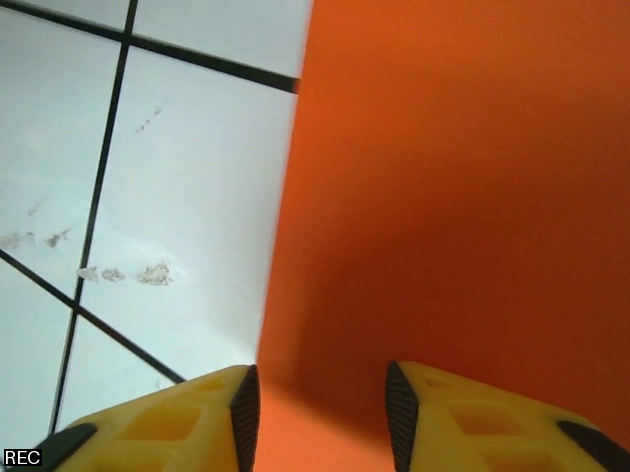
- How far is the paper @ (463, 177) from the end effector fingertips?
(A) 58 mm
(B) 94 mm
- A
